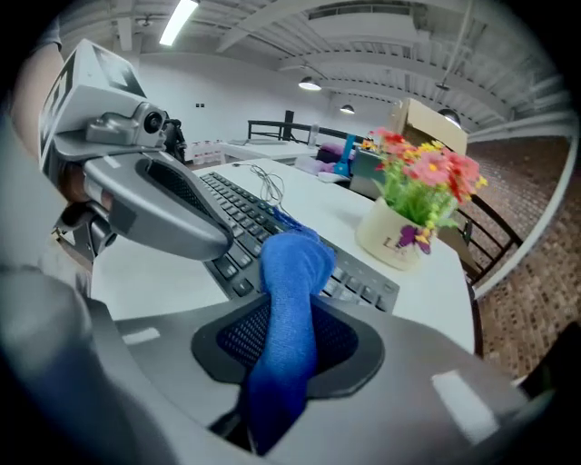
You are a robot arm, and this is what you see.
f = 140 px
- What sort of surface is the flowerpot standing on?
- a white tabletop
- Compute the depth of the blue cloth at column 292, row 264 in camera coordinates. Report lengths in centimetres.
- 10.6 cm
- What's the distance to point column 244, row 156 from the camera position (centimetres)?
- 75.9 cm
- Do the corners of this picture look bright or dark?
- dark
- How far is point column 320, row 118 away from the blue cloth at column 292, row 264 (centimetres)?
- 615.6 cm
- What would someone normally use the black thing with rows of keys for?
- typing on a computer
- Is the distance from the camera to point column 285, row 136 smaller than the distance from the camera to point column 244, row 267?
- no
